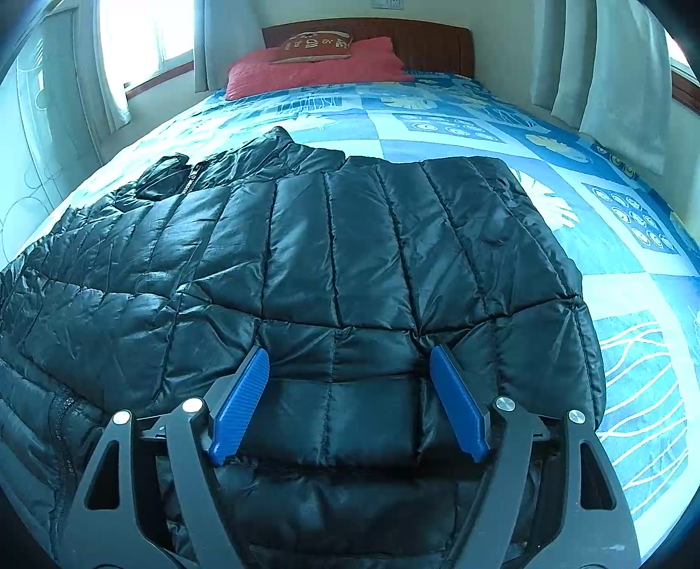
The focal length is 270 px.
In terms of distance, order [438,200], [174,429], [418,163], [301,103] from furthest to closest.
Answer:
[301,103] → [418,163] → [438,200] → [174,429]

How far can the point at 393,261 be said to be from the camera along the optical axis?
13.9 centimetres

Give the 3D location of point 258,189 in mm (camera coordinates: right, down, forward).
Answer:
(-71, -71, 187)

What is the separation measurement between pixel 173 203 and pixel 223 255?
0.332ft

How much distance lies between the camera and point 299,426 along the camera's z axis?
0.305ft

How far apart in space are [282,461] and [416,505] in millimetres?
53

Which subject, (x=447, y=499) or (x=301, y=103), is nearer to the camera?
(x=447, y=499)

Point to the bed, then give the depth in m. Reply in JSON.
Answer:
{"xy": [503, 131], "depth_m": 0.383}

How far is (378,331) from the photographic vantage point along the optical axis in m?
0.117

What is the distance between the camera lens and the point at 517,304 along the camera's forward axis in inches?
4.27

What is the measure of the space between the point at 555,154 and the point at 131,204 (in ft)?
2.034

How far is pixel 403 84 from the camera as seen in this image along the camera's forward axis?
2.632 ft

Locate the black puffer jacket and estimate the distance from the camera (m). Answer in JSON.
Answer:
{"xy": [333, 280], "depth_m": 0.134}

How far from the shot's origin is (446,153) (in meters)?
0.282

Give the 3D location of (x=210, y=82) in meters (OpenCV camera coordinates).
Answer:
(-0.811, -1.156, 1.056)

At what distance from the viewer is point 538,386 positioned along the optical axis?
84mm

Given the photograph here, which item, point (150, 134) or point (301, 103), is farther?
point (150, 134)

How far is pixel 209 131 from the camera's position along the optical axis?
0.462 meters

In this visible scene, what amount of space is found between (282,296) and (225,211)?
0.092 metres
